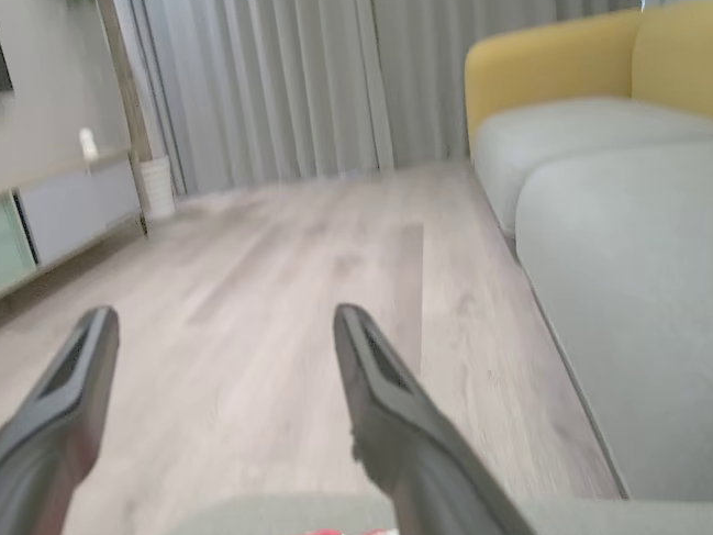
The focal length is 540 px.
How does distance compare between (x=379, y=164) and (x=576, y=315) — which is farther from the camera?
(x=379, y=164)

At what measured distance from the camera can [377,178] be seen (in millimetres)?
3428

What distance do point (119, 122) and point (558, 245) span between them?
2.950 meters

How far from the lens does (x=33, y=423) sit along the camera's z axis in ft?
0.224

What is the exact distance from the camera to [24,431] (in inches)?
2.63

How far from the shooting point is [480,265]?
6.106ft

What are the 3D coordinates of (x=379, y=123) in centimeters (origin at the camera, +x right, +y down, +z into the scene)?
(13.1, -91.1, 354.9)

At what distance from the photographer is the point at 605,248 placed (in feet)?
3.066

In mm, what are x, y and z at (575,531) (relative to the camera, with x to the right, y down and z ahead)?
(136, 168, 375)

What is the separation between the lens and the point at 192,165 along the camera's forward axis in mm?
3794

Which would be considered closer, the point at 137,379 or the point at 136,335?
the point at 137,379

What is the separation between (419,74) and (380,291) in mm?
2182

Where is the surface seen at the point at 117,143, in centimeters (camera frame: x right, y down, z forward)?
(-149.1, -79.7, 317.5)

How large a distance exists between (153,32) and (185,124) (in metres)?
0.657

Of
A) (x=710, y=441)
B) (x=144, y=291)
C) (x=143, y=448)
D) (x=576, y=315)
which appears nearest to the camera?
(x=710, y=441)

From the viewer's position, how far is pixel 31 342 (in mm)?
1656

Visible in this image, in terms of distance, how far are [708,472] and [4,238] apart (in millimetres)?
2064

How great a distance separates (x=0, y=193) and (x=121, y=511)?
1.423 meters

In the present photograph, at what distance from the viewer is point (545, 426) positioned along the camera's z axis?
1.082 metres

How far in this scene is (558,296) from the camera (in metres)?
1.084

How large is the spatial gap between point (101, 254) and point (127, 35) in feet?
5.859

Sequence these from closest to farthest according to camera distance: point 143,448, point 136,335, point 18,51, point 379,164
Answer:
point 143,448 → point 136,335 → point 18,51 → point 379,164

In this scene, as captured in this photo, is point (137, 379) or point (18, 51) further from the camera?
point (18, 51)
